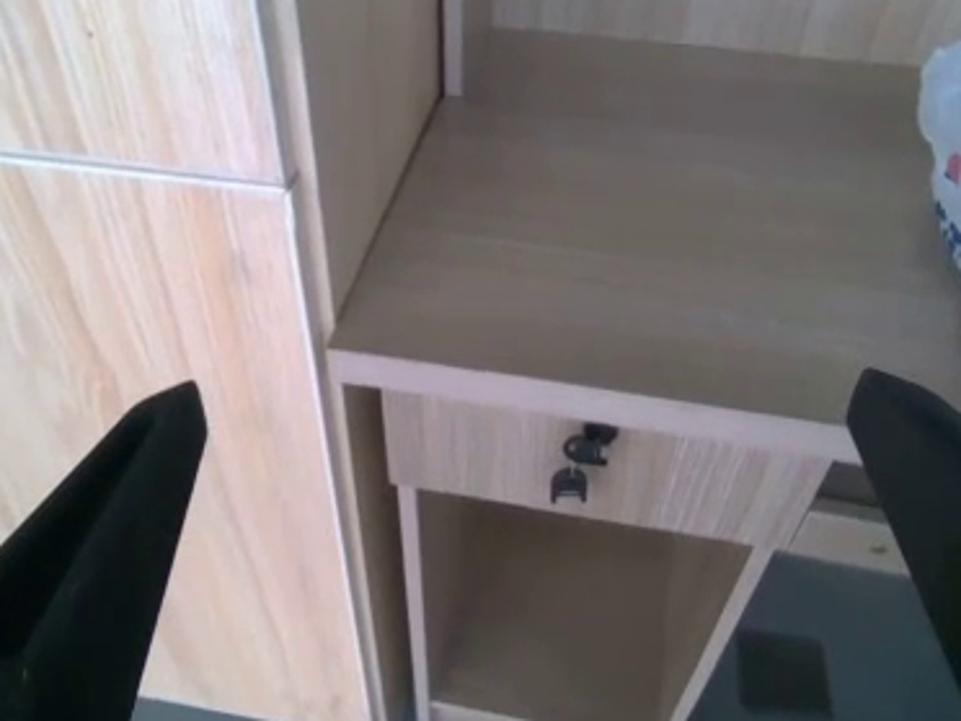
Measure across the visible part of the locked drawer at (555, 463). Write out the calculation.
True size ≈ 28.8 cm
Edge pixels: (385, 436), (808, 504)
Size in pixels = sqrt((808 - 385)^2 + (504 - 436)^2) = 428 px
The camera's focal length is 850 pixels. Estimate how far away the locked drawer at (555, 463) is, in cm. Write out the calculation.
Depth = focal length * true size / size in pixels = 850 * 28.8 / 428 = 57.2 cm
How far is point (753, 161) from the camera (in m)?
0.66
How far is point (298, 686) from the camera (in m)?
0.91
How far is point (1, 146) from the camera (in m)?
0.46
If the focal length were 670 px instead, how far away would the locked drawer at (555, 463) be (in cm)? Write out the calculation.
Depth = focal length * true size / size in pixels = 670 * 28.8 / 428 = 45.1 cm
